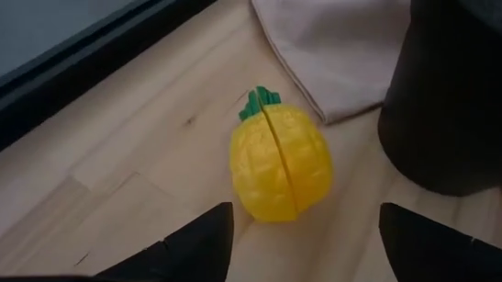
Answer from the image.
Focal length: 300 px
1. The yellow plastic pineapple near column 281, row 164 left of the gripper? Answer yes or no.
Yes.
